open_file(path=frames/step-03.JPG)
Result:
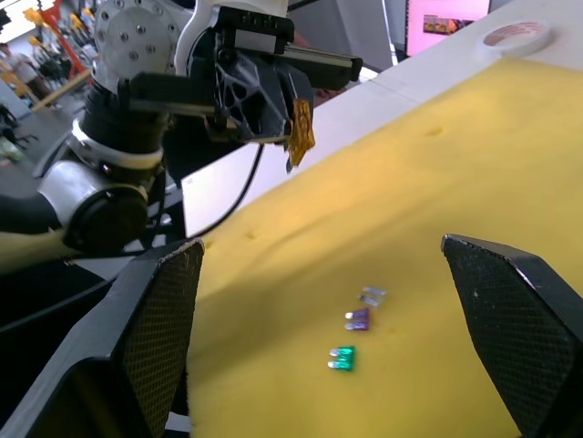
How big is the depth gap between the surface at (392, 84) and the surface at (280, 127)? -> about 0.509 metres
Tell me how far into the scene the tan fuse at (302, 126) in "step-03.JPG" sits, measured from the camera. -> about 0.120 metres
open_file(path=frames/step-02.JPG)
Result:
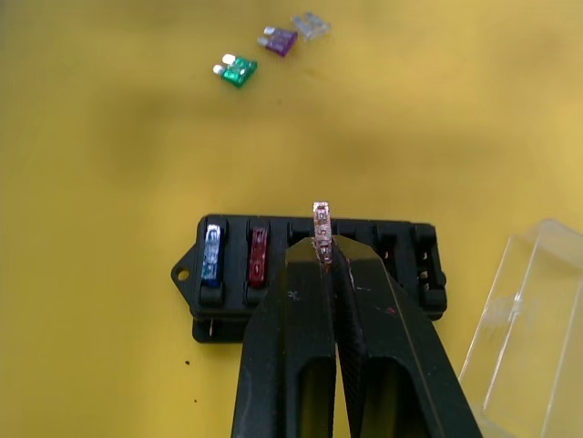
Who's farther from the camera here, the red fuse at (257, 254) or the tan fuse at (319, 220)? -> the red fuse
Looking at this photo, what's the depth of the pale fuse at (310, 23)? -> about 0.207 metres
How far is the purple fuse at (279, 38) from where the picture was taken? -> about 0.197 metres
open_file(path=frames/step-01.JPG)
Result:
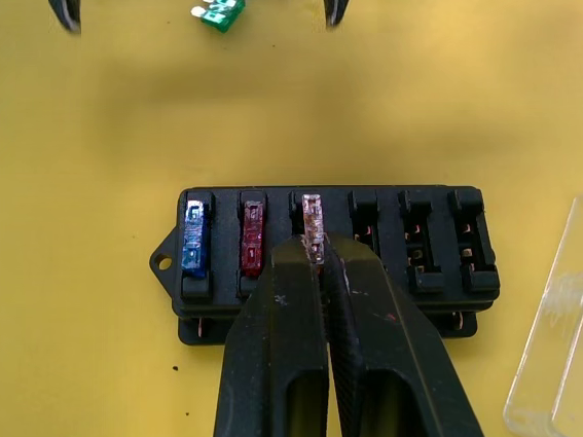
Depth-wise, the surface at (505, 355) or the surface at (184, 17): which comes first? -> the surface at (505, 355)
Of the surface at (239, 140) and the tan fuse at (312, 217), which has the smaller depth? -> the tan fuse at (312, 217)
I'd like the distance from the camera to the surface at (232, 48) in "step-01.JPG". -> about 0.165 metres
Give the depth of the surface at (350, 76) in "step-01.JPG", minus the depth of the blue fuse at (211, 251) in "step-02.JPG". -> 0.036 metres
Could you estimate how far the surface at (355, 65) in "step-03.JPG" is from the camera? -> about 0.198 metres
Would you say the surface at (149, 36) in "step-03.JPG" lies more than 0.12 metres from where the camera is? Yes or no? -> yes
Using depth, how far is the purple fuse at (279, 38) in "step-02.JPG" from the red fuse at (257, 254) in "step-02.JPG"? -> about 0.131 metres
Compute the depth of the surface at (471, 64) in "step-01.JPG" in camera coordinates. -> about 0.168 metres
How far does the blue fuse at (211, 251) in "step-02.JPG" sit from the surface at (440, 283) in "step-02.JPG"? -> about 0.084 metres
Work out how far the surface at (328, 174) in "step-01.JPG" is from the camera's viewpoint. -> about 0.147 metres
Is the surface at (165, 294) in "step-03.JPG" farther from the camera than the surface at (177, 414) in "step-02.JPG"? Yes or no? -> no
